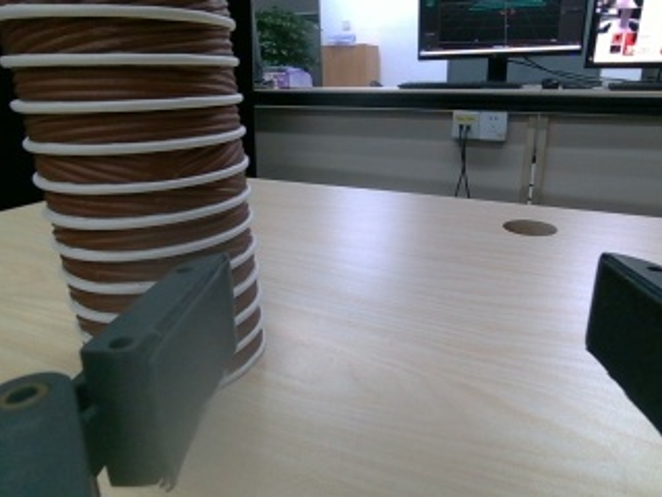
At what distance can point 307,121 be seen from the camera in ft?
5.553

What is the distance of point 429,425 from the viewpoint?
0.184 metres

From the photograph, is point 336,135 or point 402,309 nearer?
point 402,309

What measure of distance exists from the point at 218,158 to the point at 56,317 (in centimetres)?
17.8

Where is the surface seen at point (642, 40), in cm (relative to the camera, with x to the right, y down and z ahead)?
(98.0, -65.6, 132.0)

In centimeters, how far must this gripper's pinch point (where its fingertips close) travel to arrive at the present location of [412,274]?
22.1

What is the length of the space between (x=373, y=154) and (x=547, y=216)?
1.201 meters

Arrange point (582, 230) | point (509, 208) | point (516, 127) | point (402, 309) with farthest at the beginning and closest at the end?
point (516, 127) > point (509, 208) > point (582, 230) > point (402, 309)

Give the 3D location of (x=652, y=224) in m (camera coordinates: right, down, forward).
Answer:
(0.314, -0.023, 0.409)

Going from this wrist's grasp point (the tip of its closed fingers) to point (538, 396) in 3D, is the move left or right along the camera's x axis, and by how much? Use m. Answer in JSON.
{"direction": "right", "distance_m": 0.075}

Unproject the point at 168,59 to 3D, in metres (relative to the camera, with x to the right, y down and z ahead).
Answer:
(-0.058, -0.068, 0.166)

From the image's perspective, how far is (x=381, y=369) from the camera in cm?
22.2

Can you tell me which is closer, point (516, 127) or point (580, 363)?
point (580, 363)

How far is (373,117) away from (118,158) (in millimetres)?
1459

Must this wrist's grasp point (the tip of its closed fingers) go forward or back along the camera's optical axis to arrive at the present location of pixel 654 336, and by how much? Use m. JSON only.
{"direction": "back", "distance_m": 0.037}

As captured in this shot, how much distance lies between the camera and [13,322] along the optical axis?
0.290m

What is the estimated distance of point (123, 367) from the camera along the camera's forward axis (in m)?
0.066

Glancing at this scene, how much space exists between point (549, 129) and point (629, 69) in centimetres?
40.7

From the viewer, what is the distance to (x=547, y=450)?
0.166m

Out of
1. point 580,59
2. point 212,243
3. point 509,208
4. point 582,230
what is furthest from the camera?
point 580,59

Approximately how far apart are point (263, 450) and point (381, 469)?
4.7 centimetres

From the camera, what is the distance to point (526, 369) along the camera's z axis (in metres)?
0.213

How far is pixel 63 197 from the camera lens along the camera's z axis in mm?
182

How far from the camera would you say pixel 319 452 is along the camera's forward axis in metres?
0.175

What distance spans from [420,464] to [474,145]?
4.506ft

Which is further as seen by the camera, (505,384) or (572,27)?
(572,27)

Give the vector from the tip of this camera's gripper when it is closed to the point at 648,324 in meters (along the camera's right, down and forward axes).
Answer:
(0.038, 0.007, -0.035)
